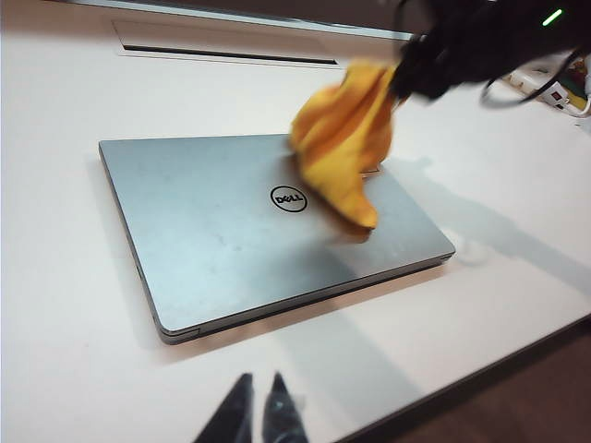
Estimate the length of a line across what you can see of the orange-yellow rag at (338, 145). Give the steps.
True span ≈ 16.1 cm
Opposite edges: (329, 202), (353, 62)
Apparent span = √((353 − 329)² + (202 − 62)²) = 142 px
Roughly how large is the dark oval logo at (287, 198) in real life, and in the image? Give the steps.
True span ≈ 3.8 cm
Opposite edges: (271, 198), (306, 198)
Apparent span = 306 − 271 = 35 px
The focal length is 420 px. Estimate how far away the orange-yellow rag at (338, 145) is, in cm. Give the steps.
Depth = focal length × true span / apparent span = 420 × 16.1 / 142 = 47.6 cm
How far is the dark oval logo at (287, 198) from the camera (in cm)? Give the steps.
Depth = focal length × true span / apparent span = 420 × 3.8 / 35 = 45.6 cm
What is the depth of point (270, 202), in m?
0.429
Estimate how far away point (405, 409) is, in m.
0.341
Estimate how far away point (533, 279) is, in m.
0.505
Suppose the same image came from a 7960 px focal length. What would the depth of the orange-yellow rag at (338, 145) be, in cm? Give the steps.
Depth = focal length × true span / apparent span = 7960 × 16.1 / 142 = 902.5 cm
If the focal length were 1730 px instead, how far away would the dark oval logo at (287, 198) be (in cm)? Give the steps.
Depth = focal length × true span / apparent span = 1730 × 3.8 / 35 = 187.8 cm
